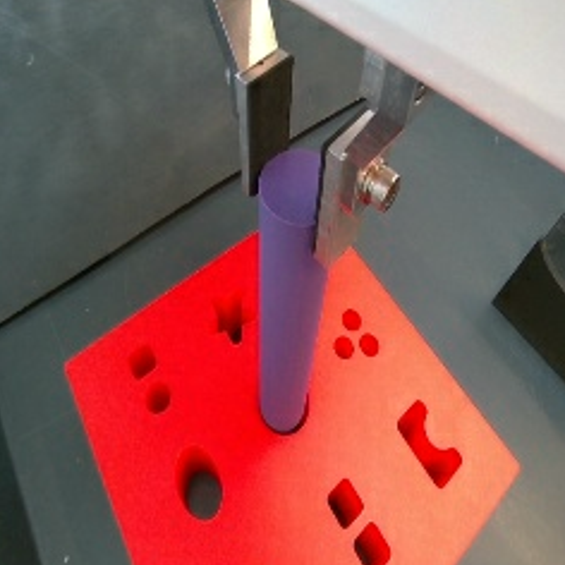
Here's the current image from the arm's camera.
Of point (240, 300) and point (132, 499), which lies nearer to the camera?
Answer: point (132, 499)
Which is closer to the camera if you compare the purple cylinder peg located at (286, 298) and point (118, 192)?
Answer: the purple cylinder peg located at (286, 298)
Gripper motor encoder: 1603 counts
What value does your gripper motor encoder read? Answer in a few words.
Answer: 1603 counts
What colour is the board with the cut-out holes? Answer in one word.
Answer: Red
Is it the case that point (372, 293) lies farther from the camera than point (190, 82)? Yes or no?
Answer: no
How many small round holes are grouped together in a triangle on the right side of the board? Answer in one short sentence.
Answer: There are three small round holes in the group.
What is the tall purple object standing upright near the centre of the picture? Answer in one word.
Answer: Peg
